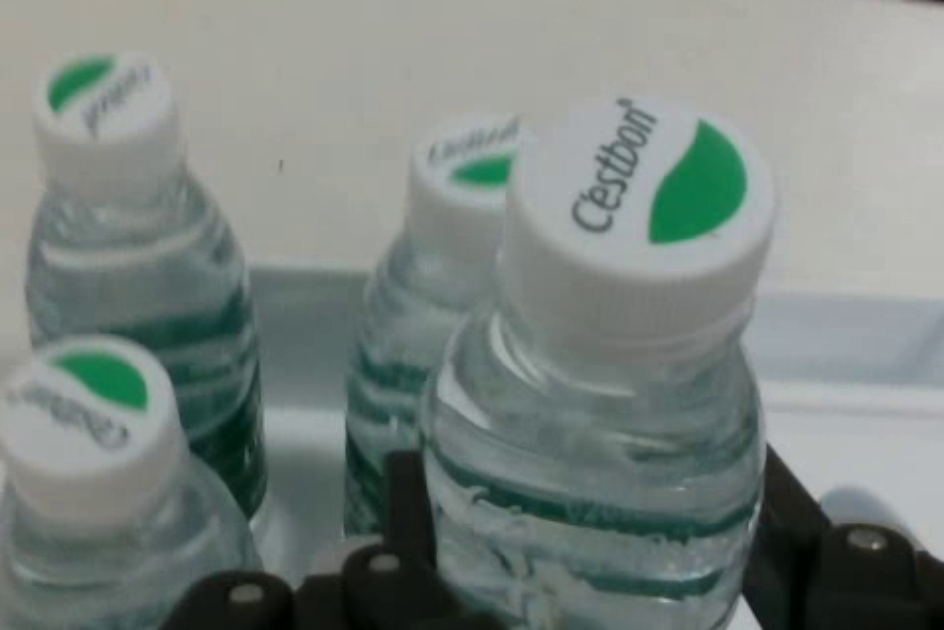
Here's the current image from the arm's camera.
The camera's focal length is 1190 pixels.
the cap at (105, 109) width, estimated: 3 centimetres
